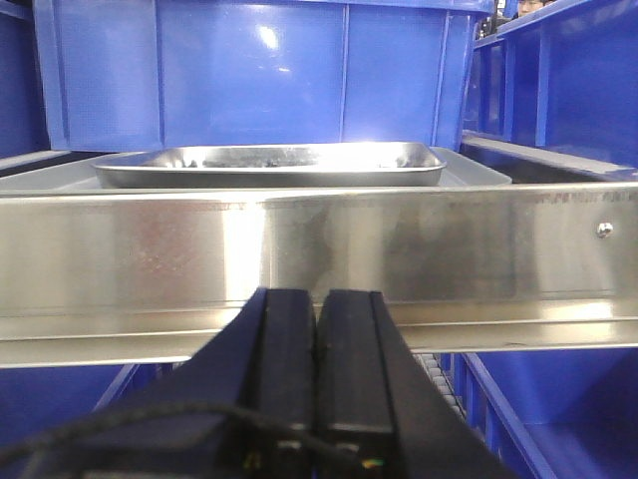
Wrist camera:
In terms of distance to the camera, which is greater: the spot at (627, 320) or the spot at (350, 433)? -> It's the spot at (627, 320).
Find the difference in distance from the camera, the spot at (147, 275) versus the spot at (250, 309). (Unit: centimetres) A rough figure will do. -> It's 14cm farther away.
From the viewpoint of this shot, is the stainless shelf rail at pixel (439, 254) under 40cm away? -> Yep.
